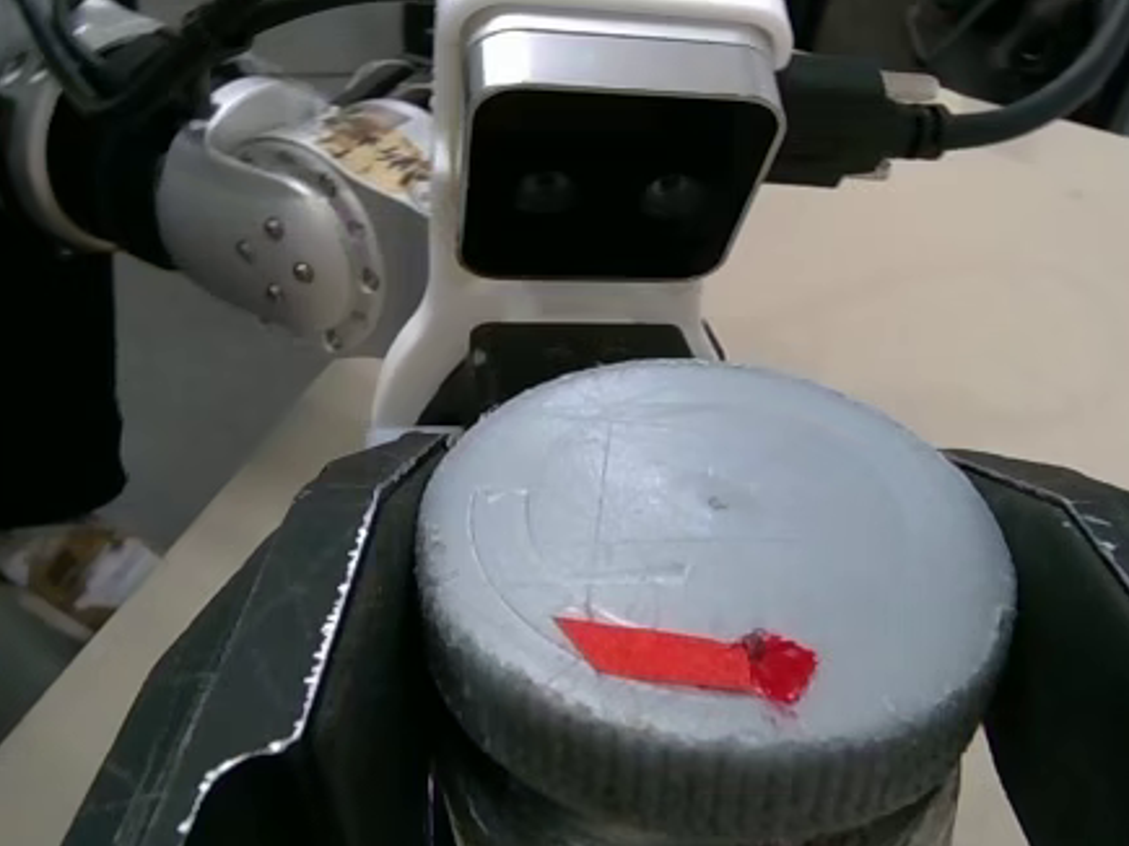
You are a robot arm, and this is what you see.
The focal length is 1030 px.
the grey lid near x=691, y=496 camera distance (cm) = 8.3
the grey lid near x=691, y=496 grip opening (cm) = 4.4
the red strip near x=766, y=665 distance to camera (cm) = 7.0
